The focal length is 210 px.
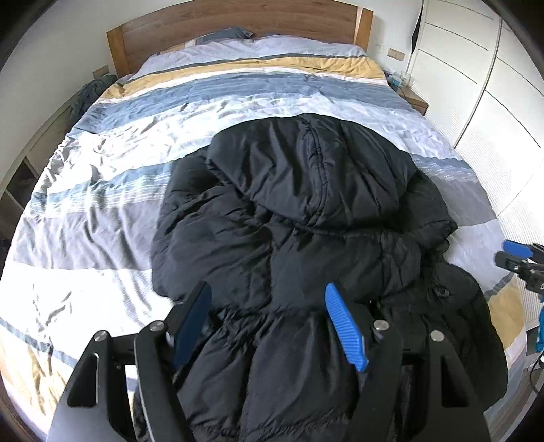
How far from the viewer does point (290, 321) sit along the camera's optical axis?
8.73 inches

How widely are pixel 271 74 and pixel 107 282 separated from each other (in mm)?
987

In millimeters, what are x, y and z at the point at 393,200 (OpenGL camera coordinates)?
(161, 39, -237)

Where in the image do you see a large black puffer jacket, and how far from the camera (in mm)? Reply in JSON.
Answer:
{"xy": [299, 211], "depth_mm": 234}

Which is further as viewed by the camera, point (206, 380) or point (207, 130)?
point (207, 130)

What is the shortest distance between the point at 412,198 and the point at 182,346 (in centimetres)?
35.5

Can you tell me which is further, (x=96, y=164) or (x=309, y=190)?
(x=96, y=164)

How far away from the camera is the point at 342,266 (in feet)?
0.694

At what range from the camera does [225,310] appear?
0.229 meters

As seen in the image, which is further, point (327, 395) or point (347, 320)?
point (327, 395)

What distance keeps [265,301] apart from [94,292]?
12.42 inches

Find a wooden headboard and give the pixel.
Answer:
(237, 21)

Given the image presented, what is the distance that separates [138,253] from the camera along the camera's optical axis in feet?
1.020

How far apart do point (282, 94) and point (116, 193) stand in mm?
615

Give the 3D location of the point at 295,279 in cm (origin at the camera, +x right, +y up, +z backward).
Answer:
(2.6, -5.0, -20.7)

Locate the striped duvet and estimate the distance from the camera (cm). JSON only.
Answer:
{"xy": [101, 190], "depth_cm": 38.7}

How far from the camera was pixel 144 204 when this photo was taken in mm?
369

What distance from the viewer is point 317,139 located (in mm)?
264

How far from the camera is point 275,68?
2.679 ft

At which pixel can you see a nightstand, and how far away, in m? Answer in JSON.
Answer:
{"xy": [412, 97], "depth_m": 1.063}

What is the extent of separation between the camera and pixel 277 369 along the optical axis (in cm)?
18.3
